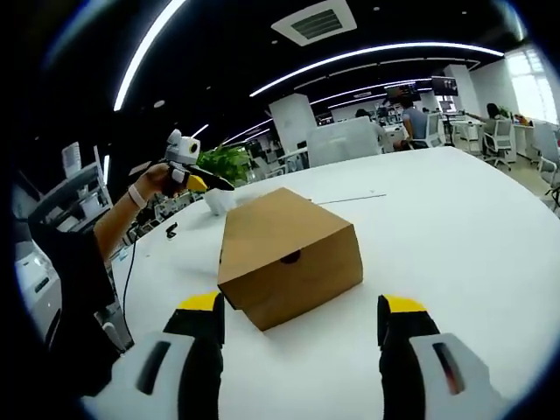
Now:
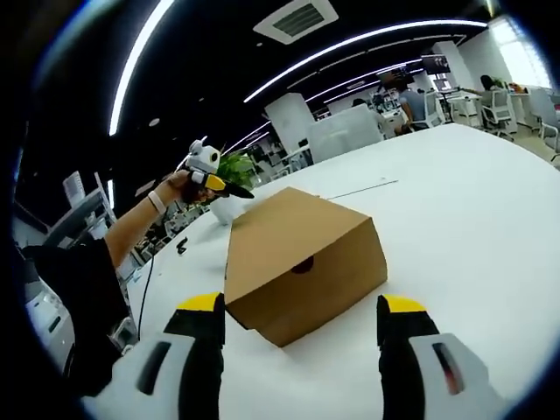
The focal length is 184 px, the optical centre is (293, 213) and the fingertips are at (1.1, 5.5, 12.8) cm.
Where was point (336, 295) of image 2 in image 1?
[316, 288]
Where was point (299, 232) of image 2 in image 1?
[289, 229]
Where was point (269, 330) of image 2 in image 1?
[254, 313]
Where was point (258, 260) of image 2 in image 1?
[250, 249]
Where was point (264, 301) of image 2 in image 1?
[253, 285]
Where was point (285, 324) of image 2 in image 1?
[267, 309]
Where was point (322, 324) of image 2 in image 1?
[301, 313]
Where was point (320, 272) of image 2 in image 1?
[305, 265]
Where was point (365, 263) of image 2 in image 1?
[344, 264]
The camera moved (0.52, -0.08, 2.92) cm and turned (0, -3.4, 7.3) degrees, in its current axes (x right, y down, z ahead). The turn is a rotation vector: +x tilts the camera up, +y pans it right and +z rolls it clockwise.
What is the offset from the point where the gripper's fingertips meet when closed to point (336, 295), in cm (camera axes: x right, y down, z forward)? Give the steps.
Match in image 1: (316, 288)
Lens distortion: too large to triangulate
Depth ~ 17.6 cm
Right of the camera ~ 4.5 cm
Down from the camera ~ 8.6 cm
Offset = (right, down, depth) - fingertips = (4.5, 8.6, 17.6) - (1.1, 5.5, 12.8) = (3.4, 3.1, 4.8) cm
Would closing now pinch that exact spot? no
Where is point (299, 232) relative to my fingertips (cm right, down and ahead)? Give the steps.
Match in image 1: (289, 229)
Lens distortion: small
With the camera's turn undone = (289, 229) rotated by (0, 3.4, -7.3) degrees = (302, 229)
Parallax in x = 302 - 299 = 3 px, too small to triangulate
Depth ~ 20.9 cm
Right of the camera = (x - centre x) * depth / focal length = (299 - 293) * 20.9 / 184 = 0.7 cm
Down from the camera = (y - centre y) * depth / focal length = (232 - 213) * 20.9 / 184 = 2.2 cm
Offset = (right, down, depth) - fingertips = (0.7, 2.2, 20.9) - (1.1, 5.5, 12.8) = (-0.4, -3.3, 8.1) cm
Would closing now pinch that exact spot? no
